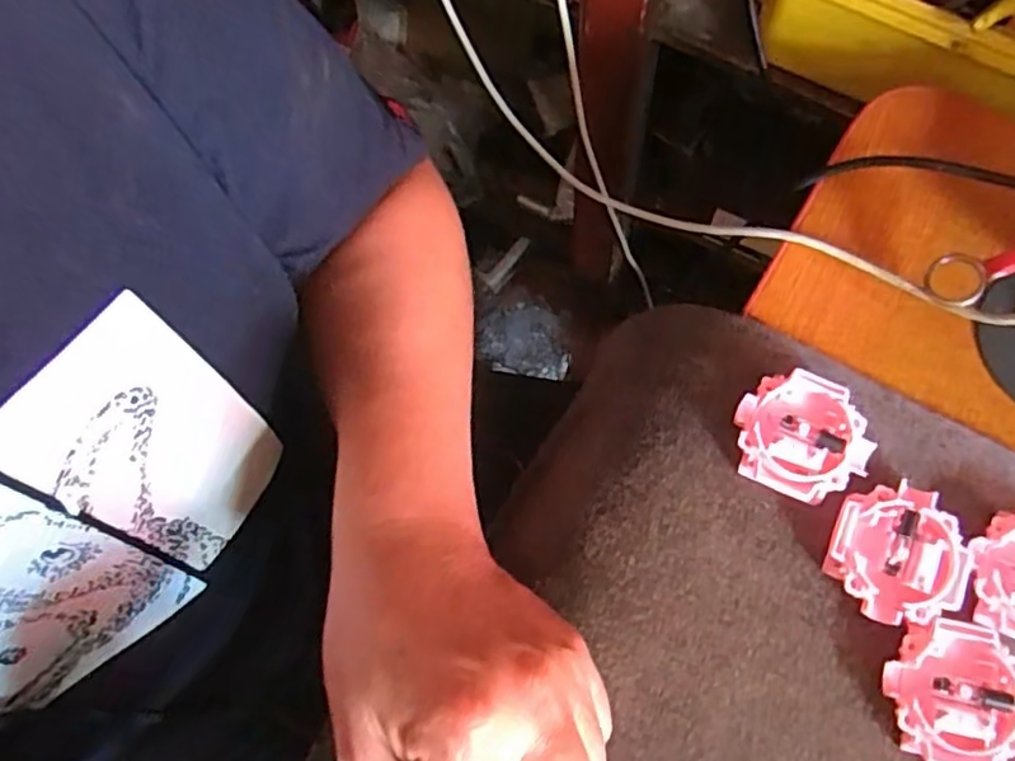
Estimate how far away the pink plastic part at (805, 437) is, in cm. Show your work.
Edges: (737, 443), (877, 444)
True size: about 5.9 cm
Size in pixels = sqrt((877 - 737)^2 + (444 - 443)^2) = 140 px
Focal length: about 730 px
Distance from the camera = focal length * true size / size in pixels = 730 * 5.9 / 140 = 30.8 cm
